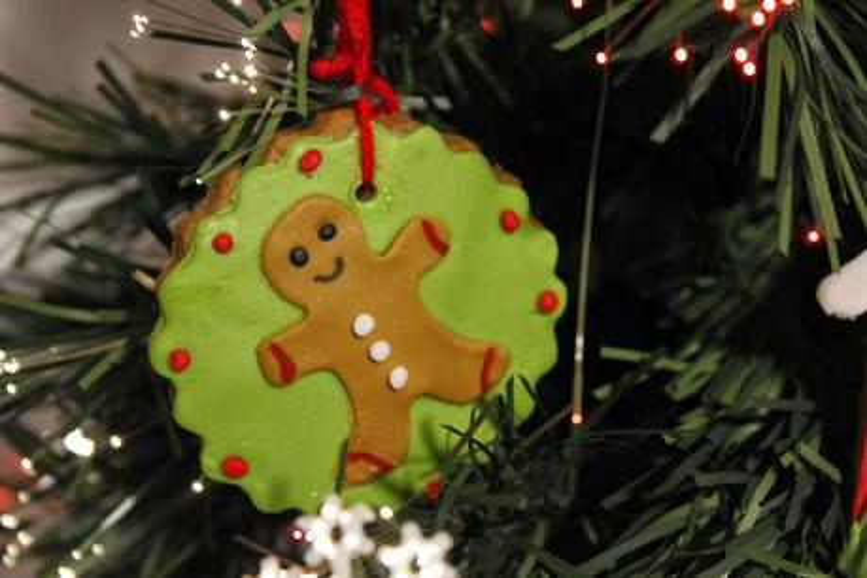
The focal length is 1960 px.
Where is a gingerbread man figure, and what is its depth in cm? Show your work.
Location: (367, 325)
Opposite edges: (299, 204), (408, 446)
Apparent size = √((408 − 299)² + (446 − 204)²) = 265 px
Physical size ≈ 4.7 cm
Distance from the camera = focal length × physical size / apparent size = 1960 × 4.7 / 265 = 34.8 cm
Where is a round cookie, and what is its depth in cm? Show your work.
Location: (352, 310)
Opposite edges: (186, 427), (522, 193)
Apparent size = √((522 − 186)² + (427 − 193)²) = 409 px
Physical size ≈ 7.2 cm
Distance from the camera = focal length × physical size / apparent size = 1960 × 7.2 / 409 = 34.5 cm
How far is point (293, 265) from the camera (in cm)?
33.9
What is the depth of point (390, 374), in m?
0.35
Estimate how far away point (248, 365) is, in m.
0.34
